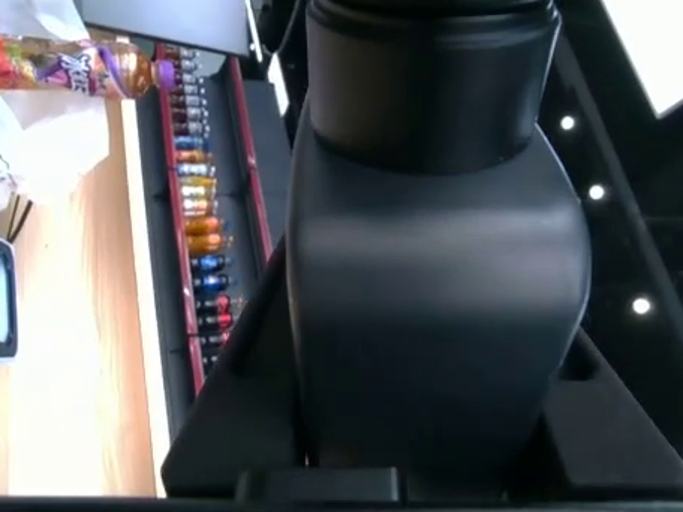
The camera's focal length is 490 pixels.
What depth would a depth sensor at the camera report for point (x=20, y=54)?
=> Somewhere near 18.9 inches.
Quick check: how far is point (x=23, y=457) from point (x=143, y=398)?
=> Approximately 5.4 inches.
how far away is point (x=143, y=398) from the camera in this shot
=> I'd estimate 24.9 inches.
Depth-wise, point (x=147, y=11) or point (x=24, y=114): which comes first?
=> Pretty sure it's point (x=24, y=114).
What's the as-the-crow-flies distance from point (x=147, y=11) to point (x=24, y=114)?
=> About 12.6 inches, straight-line.
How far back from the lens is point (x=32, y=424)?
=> The depth is 23.0 inches.
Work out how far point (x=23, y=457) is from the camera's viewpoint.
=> 22.3 inches, roughly.
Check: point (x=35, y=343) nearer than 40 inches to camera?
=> yes
